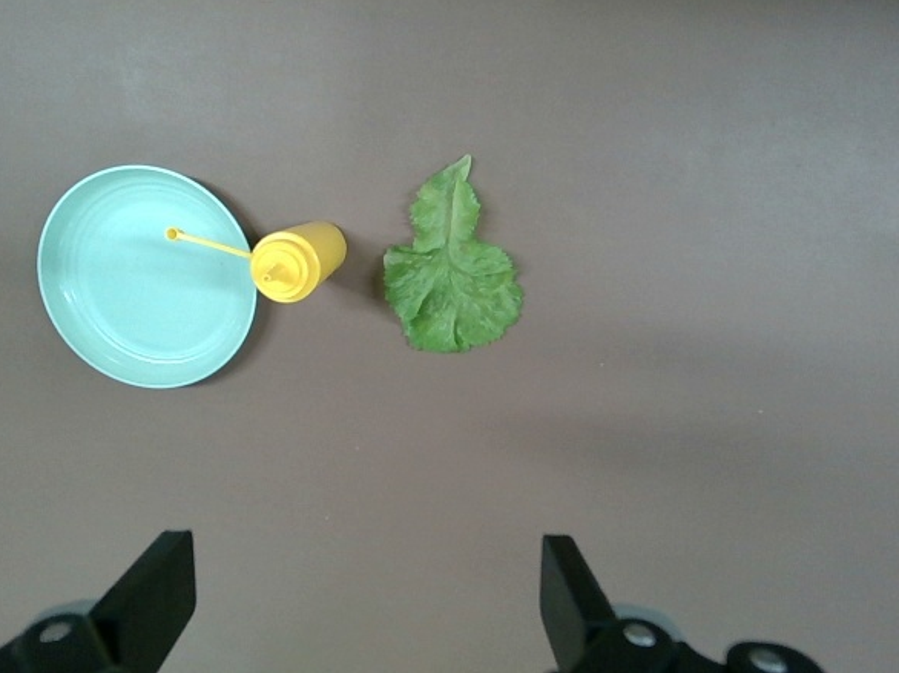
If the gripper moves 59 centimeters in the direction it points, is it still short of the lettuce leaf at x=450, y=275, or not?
no
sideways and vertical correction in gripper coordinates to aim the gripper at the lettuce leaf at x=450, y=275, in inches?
right: 1.9 inches, then up: 2.7 inches
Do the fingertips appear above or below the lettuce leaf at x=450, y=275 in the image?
below
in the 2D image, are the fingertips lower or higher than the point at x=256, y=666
higher
